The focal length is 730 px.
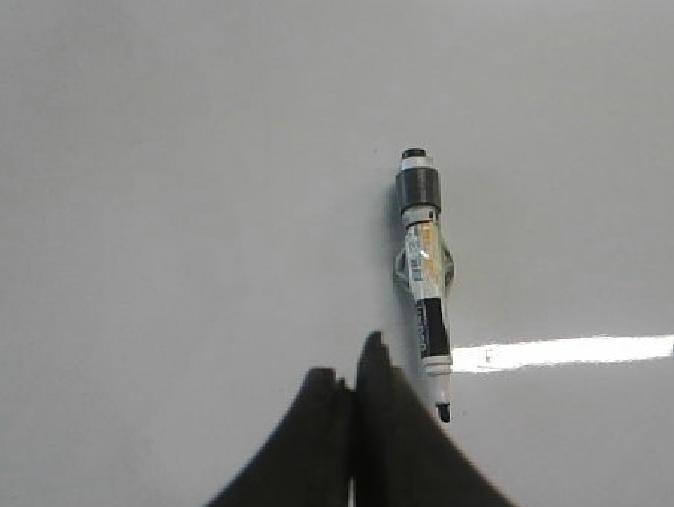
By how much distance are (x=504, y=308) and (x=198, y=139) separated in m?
0.19

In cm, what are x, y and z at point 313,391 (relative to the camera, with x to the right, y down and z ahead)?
(-0.4, 2.2, 11.6)

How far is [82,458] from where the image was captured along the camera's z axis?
372 millimetres

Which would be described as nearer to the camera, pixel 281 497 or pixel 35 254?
pixel 281 497

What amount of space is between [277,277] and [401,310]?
0.07 m

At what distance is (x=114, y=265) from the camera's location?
39.1 centimetres

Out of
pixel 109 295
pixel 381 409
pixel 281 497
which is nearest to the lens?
pixel 281 497

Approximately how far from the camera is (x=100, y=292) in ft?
1.28

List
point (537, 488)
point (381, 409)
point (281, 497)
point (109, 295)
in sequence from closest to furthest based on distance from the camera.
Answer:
point (281, 497), point (381, 409), point (537, 488), point (109, 295)

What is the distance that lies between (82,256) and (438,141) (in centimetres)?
20.0

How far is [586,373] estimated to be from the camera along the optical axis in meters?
0.37

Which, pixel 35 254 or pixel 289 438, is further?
pixel 35 254

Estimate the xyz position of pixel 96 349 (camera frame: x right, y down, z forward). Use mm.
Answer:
(-124, 49, 383)

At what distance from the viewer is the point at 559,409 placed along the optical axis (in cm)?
36.4

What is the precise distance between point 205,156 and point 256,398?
5.24 inches

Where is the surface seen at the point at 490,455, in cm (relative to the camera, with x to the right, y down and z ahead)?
(7.6, 10.0, 36.1)

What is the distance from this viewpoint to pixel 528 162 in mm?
394

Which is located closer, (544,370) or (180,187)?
(544,370)

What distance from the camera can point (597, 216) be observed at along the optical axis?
1.264 feet

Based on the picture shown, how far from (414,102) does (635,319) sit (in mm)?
163

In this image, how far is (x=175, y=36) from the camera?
1.360 feet

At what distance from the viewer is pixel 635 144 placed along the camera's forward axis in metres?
0.39

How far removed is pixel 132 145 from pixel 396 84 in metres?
0.15
